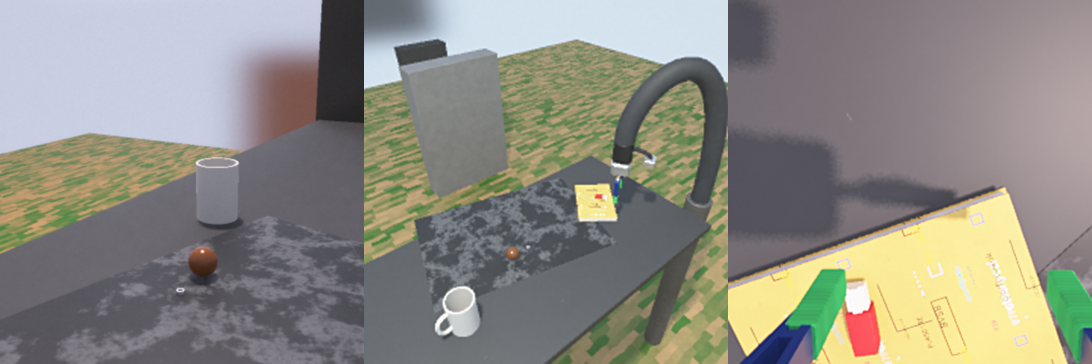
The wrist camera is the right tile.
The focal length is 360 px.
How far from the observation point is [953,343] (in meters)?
0.240

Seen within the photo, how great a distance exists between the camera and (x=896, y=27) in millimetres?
204

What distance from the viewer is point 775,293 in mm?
241

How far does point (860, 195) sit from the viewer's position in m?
0.234

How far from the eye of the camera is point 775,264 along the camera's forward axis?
0.251 meters

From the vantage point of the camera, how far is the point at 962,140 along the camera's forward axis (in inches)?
8.60
